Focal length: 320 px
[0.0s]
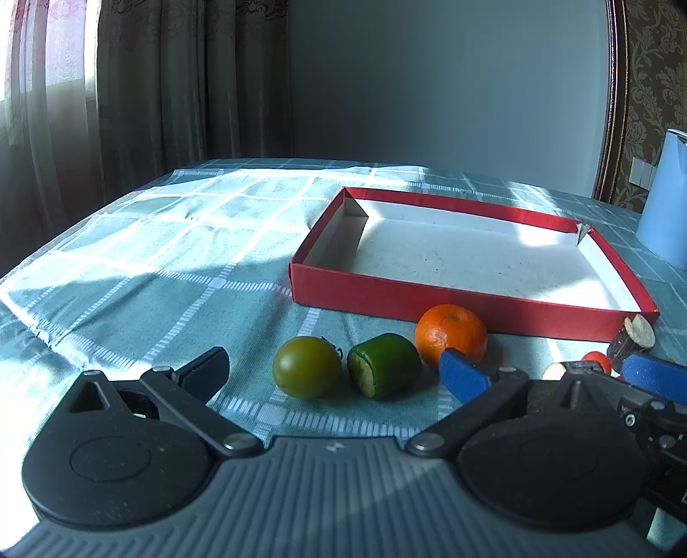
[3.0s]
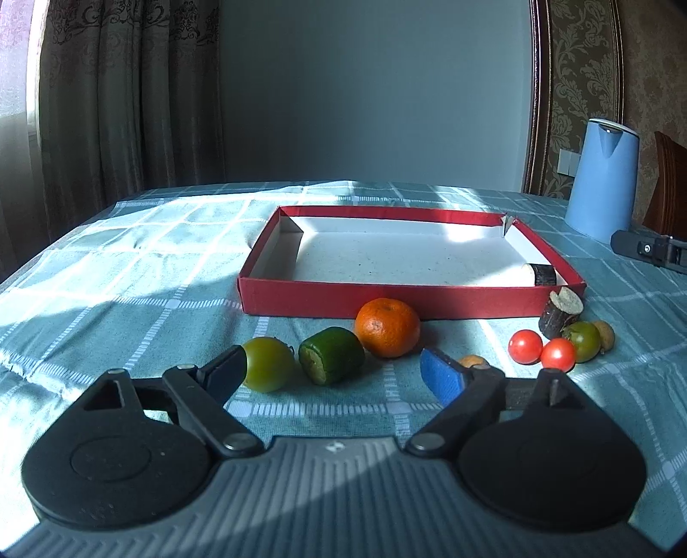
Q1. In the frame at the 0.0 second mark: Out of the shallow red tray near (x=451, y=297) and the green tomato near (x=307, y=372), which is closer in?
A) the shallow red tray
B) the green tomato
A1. B

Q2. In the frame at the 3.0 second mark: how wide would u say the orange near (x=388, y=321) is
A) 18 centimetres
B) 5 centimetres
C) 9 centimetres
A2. B

